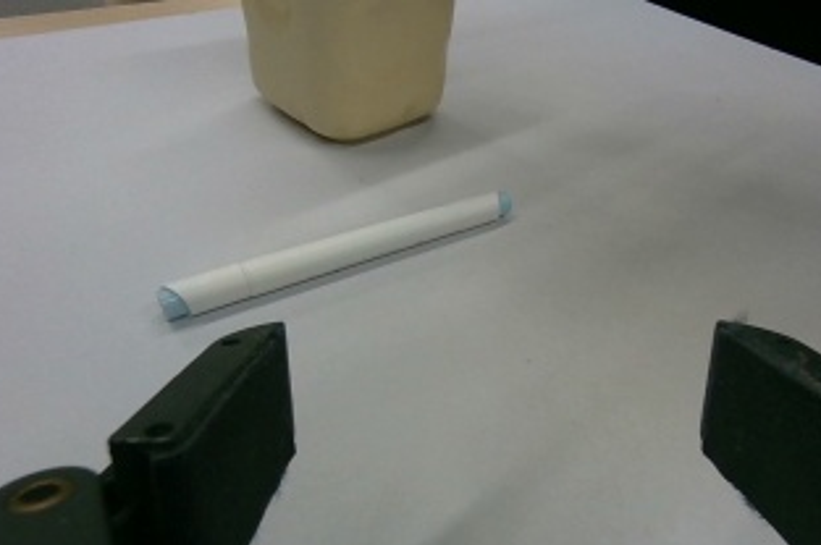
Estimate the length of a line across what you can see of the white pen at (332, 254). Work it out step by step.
Real size: about 14.3 cm
Opposite edges: (160, 306), (507, 202)
Apparent size = sqrt((507 - 160)^2 + (306 - 202)^2) = 362 px
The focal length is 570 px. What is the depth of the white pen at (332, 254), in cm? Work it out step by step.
Distance = focal length * real size / apparent size = 570 * 14.3 / 362 = 22.5 cm
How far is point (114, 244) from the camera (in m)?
0.21
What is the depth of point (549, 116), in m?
0.34
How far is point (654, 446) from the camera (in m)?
0.18
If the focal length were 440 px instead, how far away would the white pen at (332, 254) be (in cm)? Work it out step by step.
Distance = focal length * real size / apparent size = 440 * 14.3 / 362 = 17.4 cm
